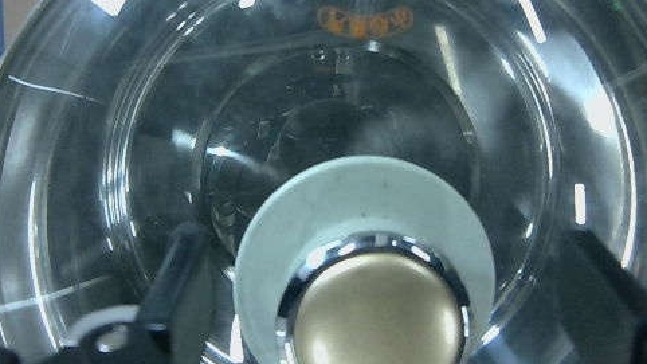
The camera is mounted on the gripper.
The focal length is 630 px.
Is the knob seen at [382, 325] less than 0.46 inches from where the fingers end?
Nope
